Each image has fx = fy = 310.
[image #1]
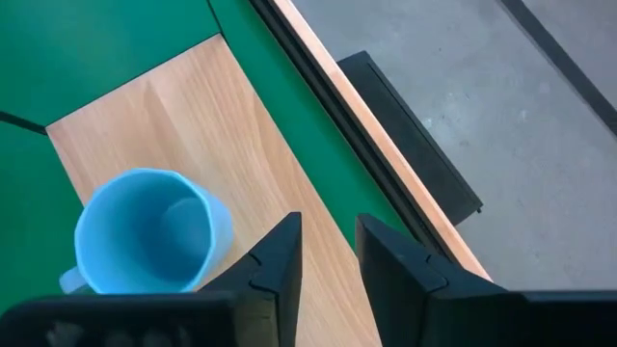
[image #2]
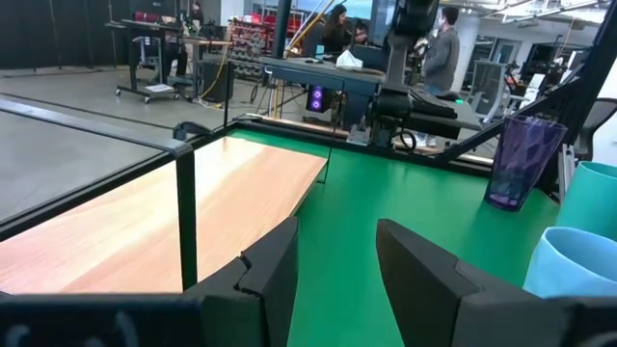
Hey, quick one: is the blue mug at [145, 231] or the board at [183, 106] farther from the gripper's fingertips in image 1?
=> board
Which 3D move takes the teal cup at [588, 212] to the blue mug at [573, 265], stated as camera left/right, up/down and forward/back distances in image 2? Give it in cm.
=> 12.7 left; 2.7 down; 12.8 back
